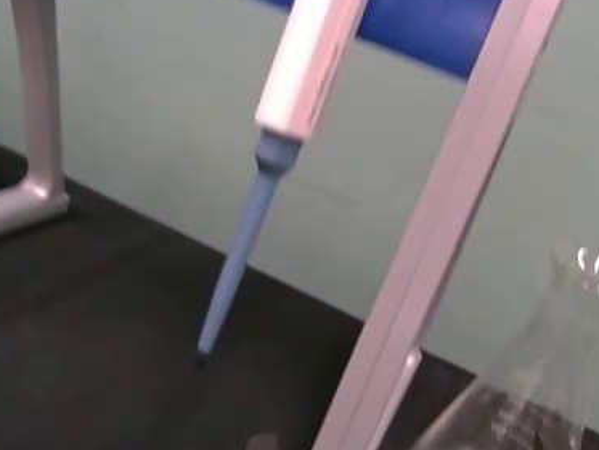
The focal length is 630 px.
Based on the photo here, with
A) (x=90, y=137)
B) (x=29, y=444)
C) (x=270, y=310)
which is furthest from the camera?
(x=90, y=137)

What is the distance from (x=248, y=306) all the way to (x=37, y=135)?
0.595 feet

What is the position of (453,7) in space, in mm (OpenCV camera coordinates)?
(61, -86, 246)

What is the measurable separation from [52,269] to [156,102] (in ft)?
1.42

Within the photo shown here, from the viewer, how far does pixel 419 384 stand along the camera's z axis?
0.40m

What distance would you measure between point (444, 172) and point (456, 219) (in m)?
0.02

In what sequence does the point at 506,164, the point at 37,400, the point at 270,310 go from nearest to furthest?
the point at 37,400 < the point at 270,310 < the point at 506,164

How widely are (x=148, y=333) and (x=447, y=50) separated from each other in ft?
0.79

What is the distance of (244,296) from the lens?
1.461 ft

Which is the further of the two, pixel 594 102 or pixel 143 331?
pixel 594 102

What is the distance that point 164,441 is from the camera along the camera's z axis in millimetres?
315

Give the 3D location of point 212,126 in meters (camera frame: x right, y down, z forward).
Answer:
(-0.103, -0.120, 0.785)

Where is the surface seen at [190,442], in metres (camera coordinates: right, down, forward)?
(-0.053, 0.108, 0.318)

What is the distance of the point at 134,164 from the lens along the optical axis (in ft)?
2.81

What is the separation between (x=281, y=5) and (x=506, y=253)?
462 mm

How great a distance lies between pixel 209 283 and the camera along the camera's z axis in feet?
1.47

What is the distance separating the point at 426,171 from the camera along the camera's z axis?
2.237 ft

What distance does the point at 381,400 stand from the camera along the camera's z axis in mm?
260

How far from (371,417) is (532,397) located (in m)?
0.07

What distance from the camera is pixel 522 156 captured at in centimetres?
62.1

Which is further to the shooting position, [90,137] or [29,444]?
[90,137]

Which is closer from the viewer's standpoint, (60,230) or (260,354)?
(260,354)

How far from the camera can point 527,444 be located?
0.26 m
